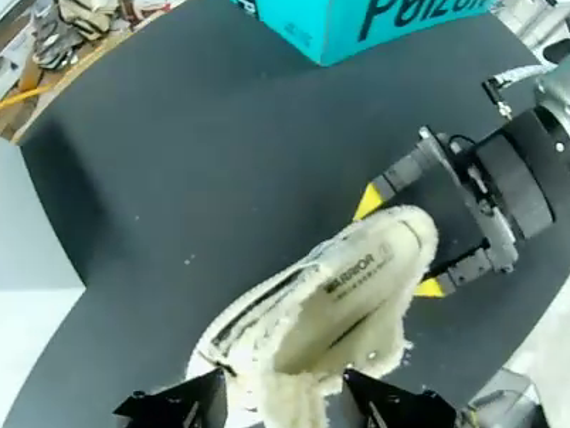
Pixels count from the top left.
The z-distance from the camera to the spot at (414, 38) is 345 millimeters.
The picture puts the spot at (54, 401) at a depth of 241 millimeters.
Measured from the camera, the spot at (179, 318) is 269 millimeters away.
